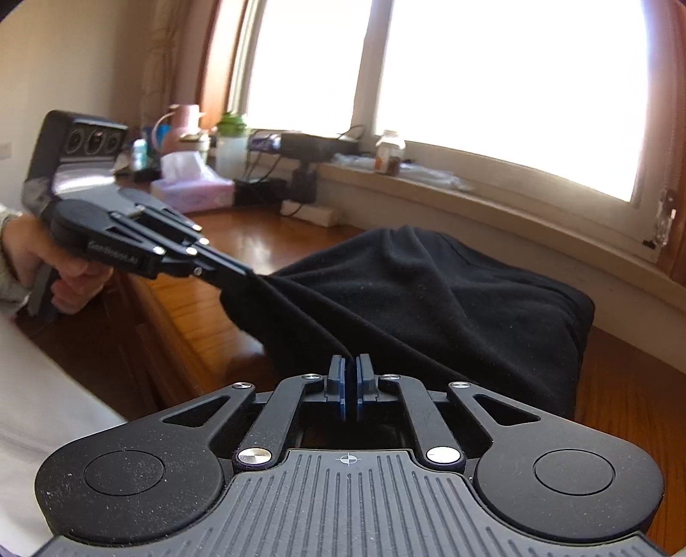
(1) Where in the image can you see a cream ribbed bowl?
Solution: Can't see any cream ribbed bowl.
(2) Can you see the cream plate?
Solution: No.
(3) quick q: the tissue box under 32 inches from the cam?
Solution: Yes.
